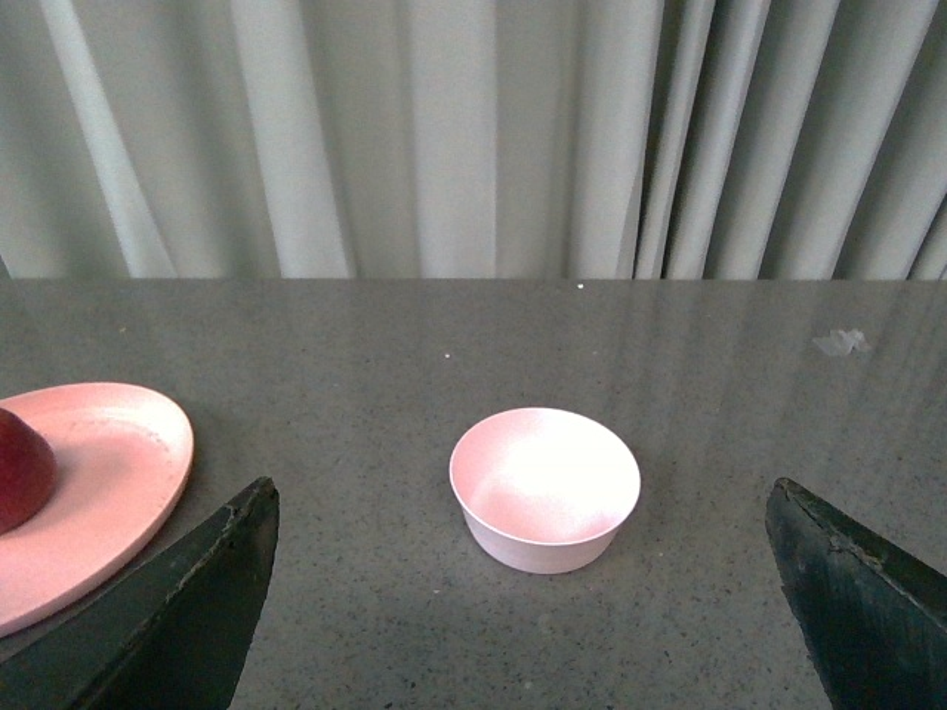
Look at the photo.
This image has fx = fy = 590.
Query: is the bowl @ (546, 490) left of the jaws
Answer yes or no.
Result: no
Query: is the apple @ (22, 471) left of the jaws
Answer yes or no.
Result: yes
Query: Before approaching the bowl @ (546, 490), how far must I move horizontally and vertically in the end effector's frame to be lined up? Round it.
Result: right by 4 centimetres, down by 22 centimetres
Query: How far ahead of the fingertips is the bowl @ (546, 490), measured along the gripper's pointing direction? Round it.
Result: about 24 centimetres
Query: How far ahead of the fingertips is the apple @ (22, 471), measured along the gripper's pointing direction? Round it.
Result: about 22 centimetres
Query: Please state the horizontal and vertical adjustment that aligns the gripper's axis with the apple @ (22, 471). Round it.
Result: left by 30 centimetres, down by 18 centimetres
